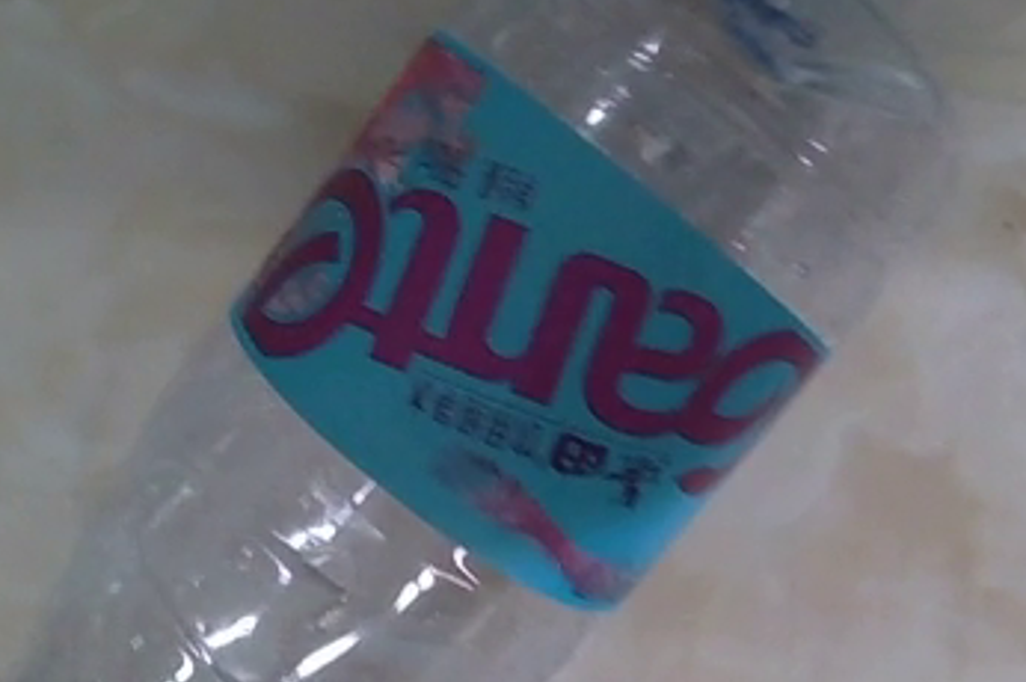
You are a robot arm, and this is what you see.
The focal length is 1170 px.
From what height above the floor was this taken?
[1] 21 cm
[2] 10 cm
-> [1] 21 cm
